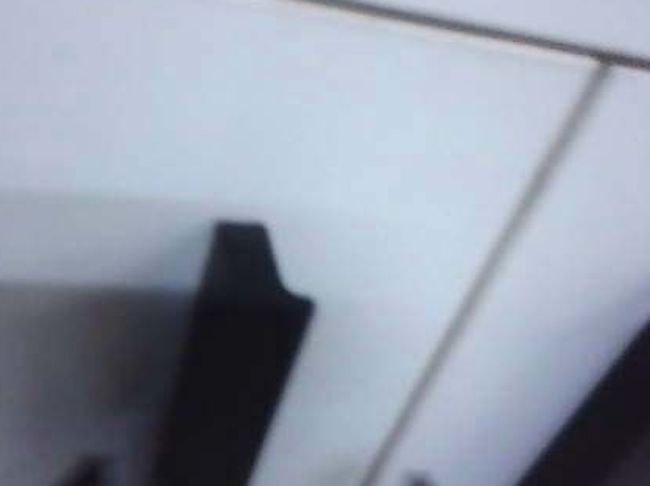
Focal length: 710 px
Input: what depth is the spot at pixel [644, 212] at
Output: The camera is 9.3 cm from the spot at pixel [644, 212].
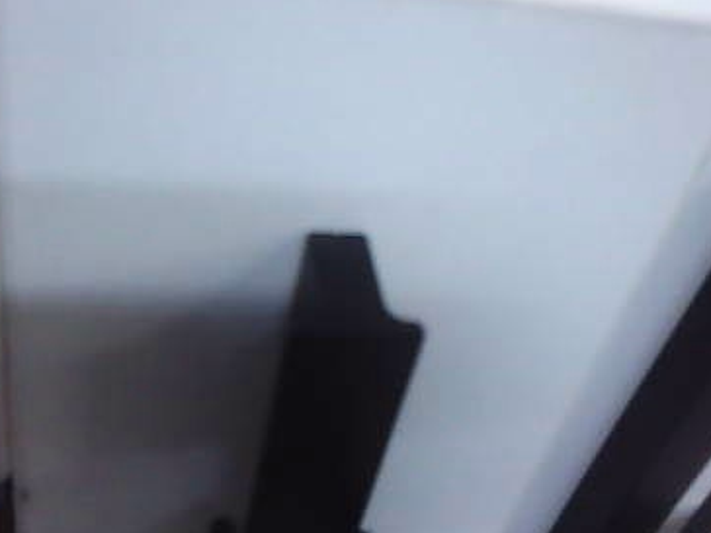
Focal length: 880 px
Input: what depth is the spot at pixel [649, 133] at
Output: The camera is 8.0 cm from the spot at pixel [649, 133].
